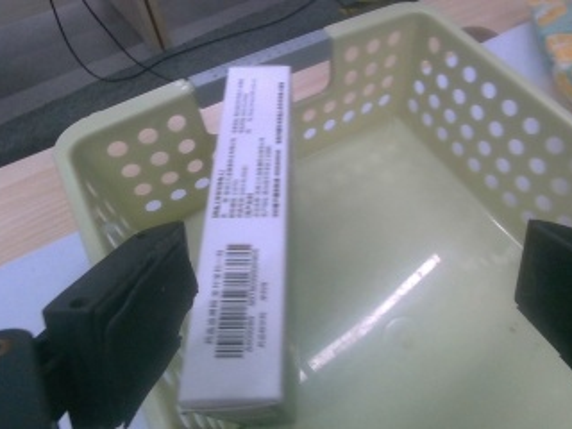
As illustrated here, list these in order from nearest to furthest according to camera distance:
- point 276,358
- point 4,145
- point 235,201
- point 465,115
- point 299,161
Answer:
point 276,358 < point 235,201 < point 465,115 < point 299,161 < point 4,145

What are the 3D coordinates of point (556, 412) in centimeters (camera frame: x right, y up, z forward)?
(13.3, -9.7, 17.9)

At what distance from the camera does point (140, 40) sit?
1.394 meters

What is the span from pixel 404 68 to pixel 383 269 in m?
0.130

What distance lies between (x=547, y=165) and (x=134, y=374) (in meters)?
0.205

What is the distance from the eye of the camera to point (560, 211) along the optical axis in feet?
0.625

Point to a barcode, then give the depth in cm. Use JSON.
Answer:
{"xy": [233, 302], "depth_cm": 12.1}

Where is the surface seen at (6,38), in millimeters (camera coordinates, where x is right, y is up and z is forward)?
(-965, 610, 1406)

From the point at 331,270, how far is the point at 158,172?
0.109m

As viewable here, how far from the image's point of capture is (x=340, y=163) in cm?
26.1

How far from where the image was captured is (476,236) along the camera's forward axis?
228 millimetres

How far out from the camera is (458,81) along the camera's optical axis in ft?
0.706

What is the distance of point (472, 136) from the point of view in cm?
22.2

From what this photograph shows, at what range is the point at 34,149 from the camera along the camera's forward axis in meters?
1.162

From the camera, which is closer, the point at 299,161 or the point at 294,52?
the point at 294,52

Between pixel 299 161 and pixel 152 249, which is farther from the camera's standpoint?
pixel 299 161

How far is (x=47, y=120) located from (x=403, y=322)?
1.319 m

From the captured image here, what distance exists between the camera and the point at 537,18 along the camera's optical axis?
0.320 metres

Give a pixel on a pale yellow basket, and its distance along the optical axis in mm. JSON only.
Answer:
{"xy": [474, 108], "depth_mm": 213}
